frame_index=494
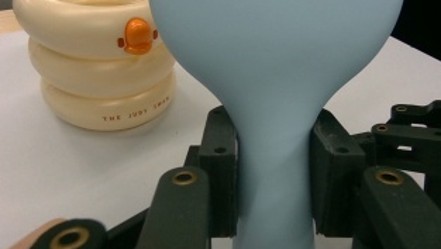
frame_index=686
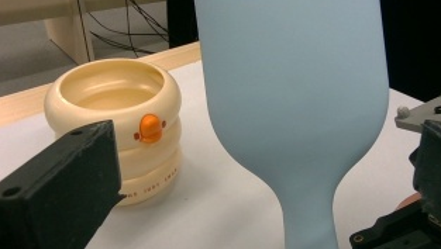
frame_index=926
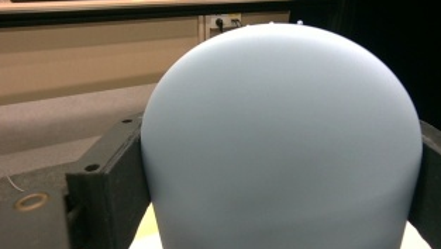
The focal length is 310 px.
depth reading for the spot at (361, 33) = 124.9cm.
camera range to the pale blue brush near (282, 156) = 7.2cm.
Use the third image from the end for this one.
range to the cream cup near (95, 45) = 18.5cm.
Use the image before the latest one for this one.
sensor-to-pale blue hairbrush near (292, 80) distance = 10.7cm.
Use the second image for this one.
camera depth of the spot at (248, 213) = 28.2cm.
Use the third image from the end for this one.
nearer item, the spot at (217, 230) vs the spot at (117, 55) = The spot at (217, 230).
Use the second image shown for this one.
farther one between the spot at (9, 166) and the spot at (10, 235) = The spot at (9, 166).
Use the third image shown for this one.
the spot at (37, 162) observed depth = 164.3cm.
